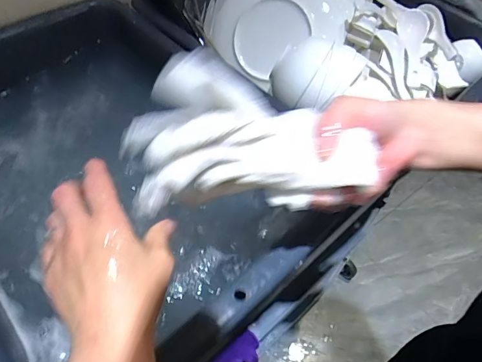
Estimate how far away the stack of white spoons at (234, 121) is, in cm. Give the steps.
Opposite edges: (120, 150), (376, 139)
Actual size ≈ 18.9 cm
Size in the image = √((376 − 120)² + (150 − 139)²) = 256 px
Focal length ≈ 380 px
Depth = focal length × actual size ÷ size in the image = 380 × 18.9 ÷ 256 = 28.1 cm
